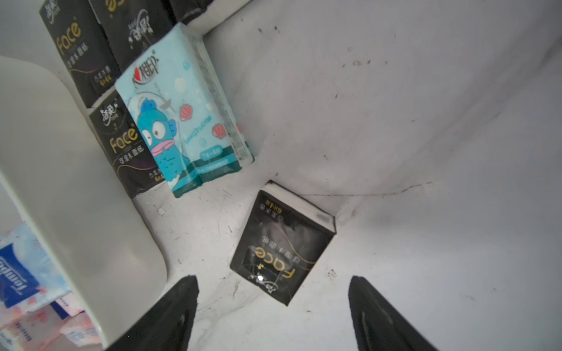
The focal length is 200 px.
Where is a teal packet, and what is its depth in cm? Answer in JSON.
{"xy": [168, 88], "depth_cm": 10.5}
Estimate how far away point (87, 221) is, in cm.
14.5
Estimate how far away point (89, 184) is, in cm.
15.7
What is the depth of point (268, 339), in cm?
17.3
